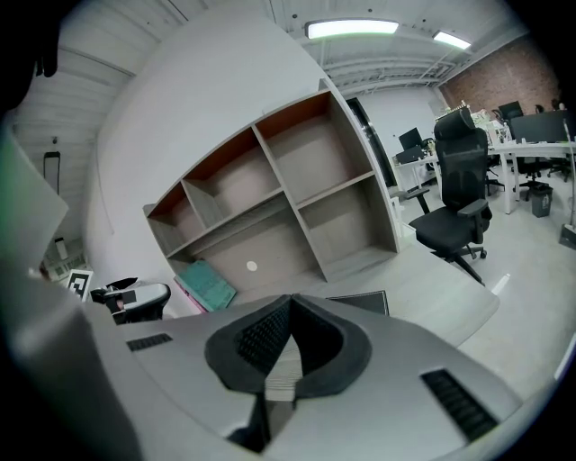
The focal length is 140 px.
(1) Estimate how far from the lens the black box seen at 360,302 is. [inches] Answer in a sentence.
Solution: The black box seen at 360,302 is at a depth of 8.1 inches.
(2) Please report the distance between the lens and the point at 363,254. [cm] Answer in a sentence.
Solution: Seen from the camera, the point at 363,254 lies at a depth of 47.5 centimeters.
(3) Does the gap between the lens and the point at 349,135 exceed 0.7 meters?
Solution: no
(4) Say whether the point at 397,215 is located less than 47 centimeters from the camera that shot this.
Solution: no
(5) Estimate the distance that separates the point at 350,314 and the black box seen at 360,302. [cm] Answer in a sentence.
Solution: In the real scene, the point at 350,314 and the black box seen at 360,302 are separated by 17.8 centimeters, point to point.
